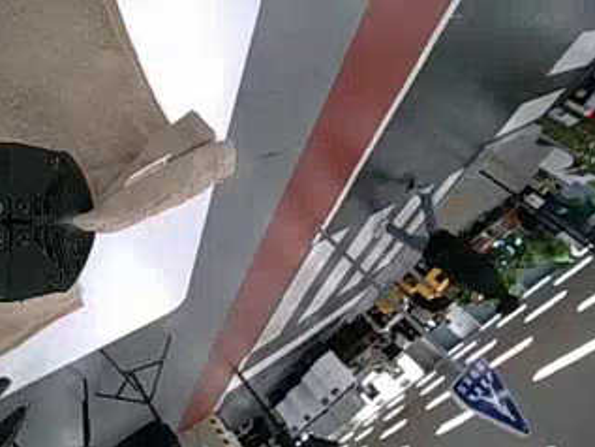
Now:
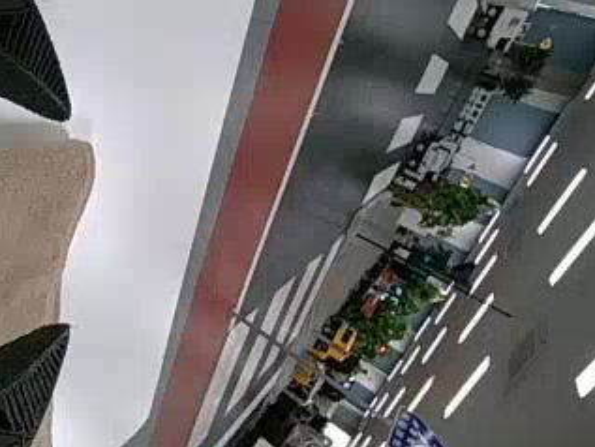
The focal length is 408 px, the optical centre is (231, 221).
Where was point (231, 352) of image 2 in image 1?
[313, 264]
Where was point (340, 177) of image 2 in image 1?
[476, 100]
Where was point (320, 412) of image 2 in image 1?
[396, 342]
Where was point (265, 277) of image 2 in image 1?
[361, 198]
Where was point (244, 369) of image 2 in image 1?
[325, 284]
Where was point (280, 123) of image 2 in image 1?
[408, 23]
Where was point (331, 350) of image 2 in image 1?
[421, 286]
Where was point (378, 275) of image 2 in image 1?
[496, 219]
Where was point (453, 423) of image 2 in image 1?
[539, 387]
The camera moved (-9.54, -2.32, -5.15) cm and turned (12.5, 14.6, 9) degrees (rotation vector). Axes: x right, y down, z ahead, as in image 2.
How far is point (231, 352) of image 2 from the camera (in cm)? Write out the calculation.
Match in image 1: (313, 264)
Lens distortion: small
Corrected for the turn = (313, 264) rotated by (-12.5, -14.6, -9) degrees = (222, 350)
Shift in x = 222 - 231 = -9 px, too small to triangulate
Depth: about 436.0 cm
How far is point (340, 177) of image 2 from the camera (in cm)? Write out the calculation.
Match in image 1: (476, 100)
Lens distortion: small
Corrected for the turn = (476, 100) rotated by (-12.5, -14.6, -9) degrees = (332, 176)
Shift in x = 332 - 340 = -8 px, too small to triangulate
Depth: about 472.1 cm
